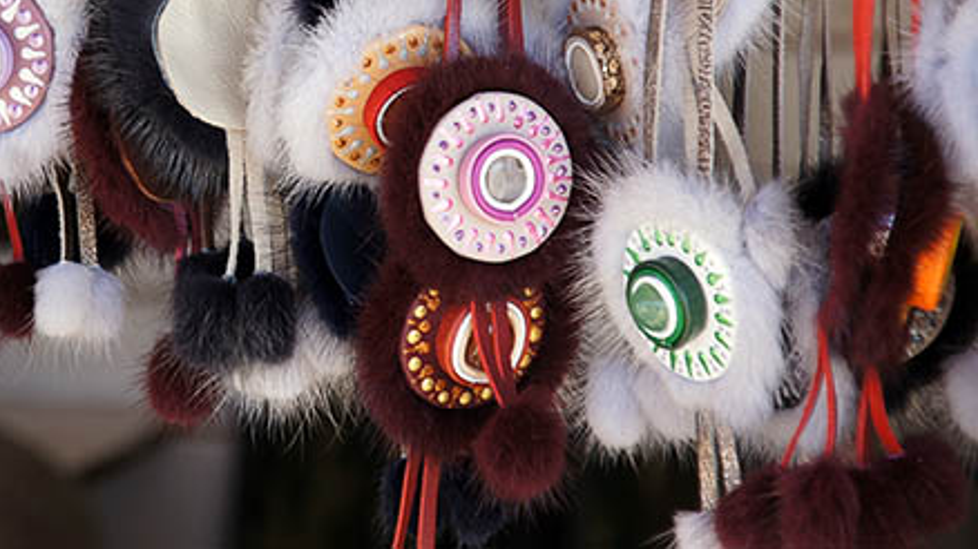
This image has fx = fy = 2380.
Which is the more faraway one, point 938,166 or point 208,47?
I'd go with point 208,47.

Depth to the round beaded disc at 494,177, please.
It's about 621mm away.

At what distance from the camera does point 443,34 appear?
Its depth is about 649mm.

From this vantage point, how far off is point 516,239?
It's about 629mm away.

